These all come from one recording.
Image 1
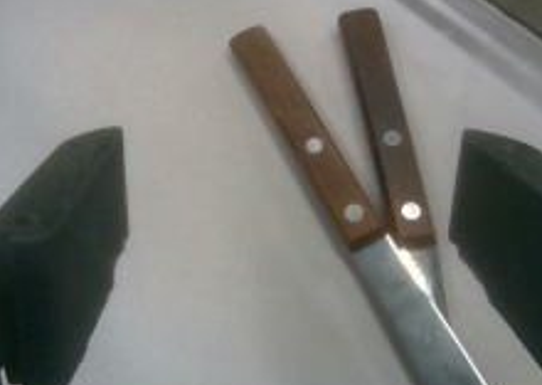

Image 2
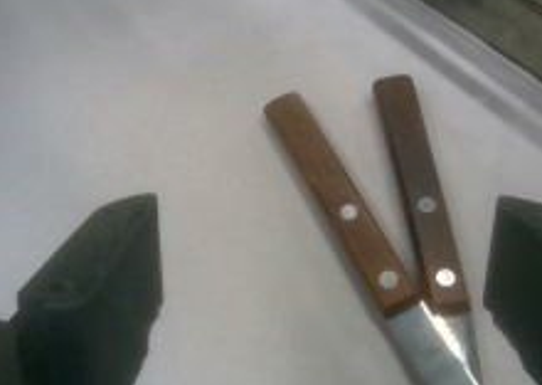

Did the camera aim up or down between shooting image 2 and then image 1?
down
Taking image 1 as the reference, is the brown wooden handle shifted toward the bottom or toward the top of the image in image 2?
toward the bottom
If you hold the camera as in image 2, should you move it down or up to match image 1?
down
